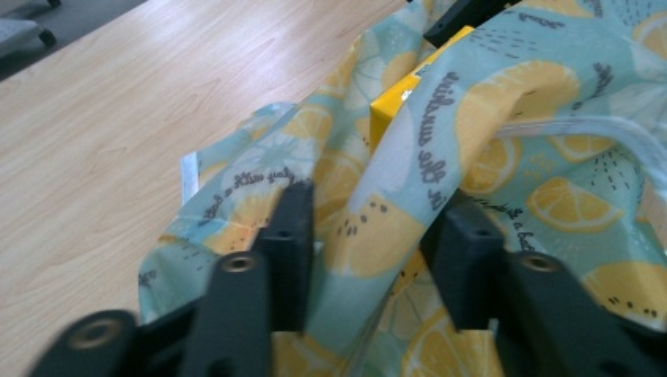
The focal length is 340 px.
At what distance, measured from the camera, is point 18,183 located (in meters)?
0.264

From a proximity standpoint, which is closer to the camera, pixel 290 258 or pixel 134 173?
pixel 290 258

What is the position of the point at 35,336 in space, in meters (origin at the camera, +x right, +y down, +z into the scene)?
(-0.175, 0.087, 0.199)

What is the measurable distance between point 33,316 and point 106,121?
16.2 cm

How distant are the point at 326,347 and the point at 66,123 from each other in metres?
0.329

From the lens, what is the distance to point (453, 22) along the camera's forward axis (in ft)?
0.607

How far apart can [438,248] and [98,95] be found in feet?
1.147

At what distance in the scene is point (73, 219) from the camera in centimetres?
24.2

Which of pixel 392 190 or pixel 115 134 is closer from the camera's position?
pixel 392 190

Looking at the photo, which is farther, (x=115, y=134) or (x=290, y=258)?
(x=115, y=134)

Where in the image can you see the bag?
[504, 118]

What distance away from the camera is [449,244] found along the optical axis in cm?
8.1

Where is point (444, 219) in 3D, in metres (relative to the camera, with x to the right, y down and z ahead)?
(0.027, 0.007, 0.084)

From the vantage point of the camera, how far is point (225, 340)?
0.050 meters

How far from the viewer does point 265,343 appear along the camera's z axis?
5.0 cm

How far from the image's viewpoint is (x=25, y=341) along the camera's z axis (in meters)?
0.198

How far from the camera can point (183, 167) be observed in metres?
0.258

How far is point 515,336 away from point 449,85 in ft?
0.197

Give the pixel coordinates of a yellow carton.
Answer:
[389,118]
